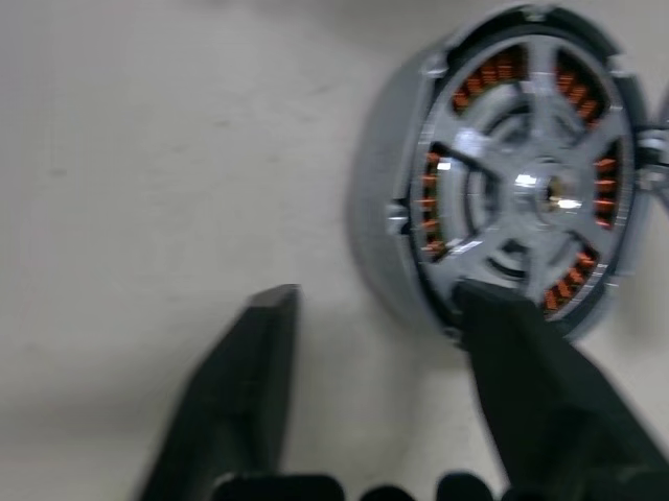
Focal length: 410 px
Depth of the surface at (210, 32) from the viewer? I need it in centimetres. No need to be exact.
10 centimetres
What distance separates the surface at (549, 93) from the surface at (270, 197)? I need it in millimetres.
74 millimetres
